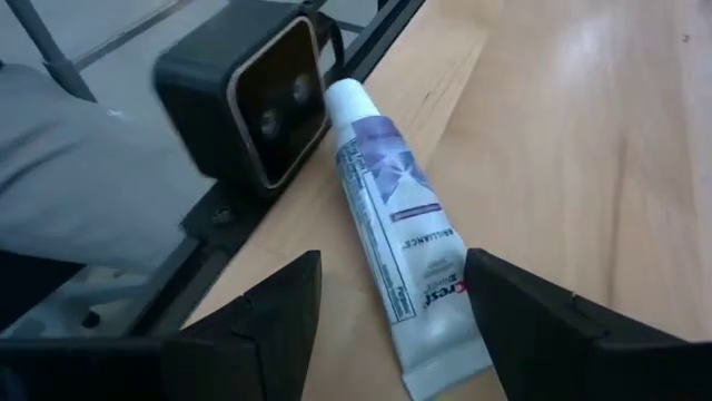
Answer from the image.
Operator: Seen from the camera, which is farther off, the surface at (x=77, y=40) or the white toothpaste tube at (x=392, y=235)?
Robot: the surface at (x=77, y=40)
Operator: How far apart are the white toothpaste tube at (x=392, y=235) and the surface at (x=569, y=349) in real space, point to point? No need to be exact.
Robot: roughly 2 in
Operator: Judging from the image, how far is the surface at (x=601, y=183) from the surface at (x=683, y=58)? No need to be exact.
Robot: roughly 4 in
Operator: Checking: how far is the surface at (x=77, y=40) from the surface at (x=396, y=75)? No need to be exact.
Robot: roughly 70 in
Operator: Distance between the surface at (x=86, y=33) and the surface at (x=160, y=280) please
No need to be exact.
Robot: roughly 71 in
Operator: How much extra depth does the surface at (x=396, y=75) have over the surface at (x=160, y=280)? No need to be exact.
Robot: roughly 2 in
